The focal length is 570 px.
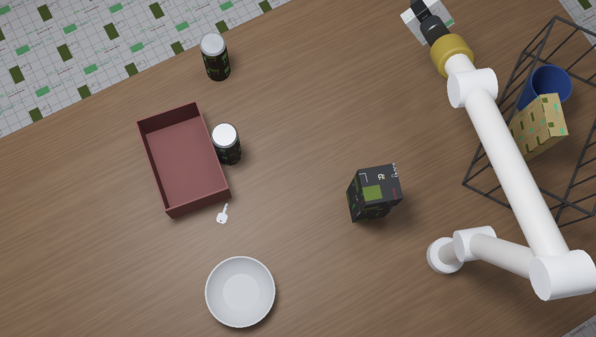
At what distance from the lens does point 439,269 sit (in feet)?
3.790

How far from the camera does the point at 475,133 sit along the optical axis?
127.0 centimetres

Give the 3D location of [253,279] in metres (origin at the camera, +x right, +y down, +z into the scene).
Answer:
(-0.091, 0.226, 1.163)

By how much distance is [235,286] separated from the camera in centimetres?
115.8

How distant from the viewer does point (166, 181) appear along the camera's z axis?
1.211 metres

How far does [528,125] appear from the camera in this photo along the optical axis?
3.813ft

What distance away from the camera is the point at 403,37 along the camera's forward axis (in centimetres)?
132.5

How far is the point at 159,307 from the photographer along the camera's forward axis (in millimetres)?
1146

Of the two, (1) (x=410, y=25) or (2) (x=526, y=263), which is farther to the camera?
(1) (x=410, y=25)

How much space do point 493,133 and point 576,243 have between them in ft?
1.766

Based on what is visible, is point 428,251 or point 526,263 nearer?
point 526,263

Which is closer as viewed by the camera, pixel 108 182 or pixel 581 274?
pixel 581 274

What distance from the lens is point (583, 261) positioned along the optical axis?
705mm

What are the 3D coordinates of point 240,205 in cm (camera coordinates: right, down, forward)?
(-12.1, 7.8, 120.7)

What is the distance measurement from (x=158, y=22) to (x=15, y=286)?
1.293m

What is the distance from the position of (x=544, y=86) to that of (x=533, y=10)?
0.215m

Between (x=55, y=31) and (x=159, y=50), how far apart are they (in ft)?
1.304
